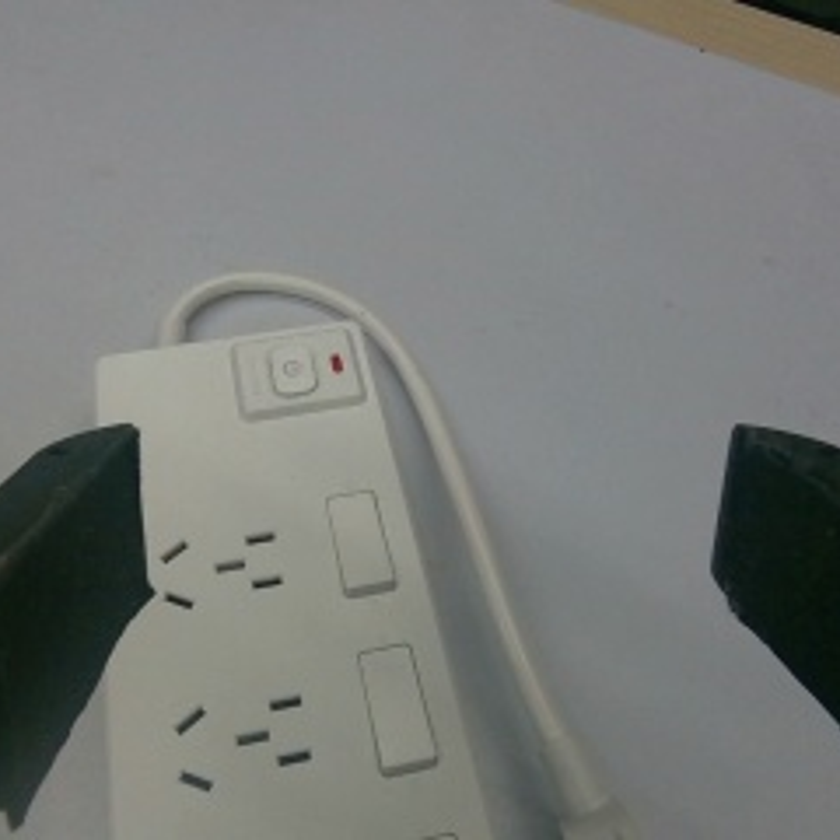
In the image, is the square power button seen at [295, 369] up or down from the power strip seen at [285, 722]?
Up.
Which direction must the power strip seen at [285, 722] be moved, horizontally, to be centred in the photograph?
Right.
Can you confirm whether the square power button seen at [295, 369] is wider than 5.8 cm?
No.
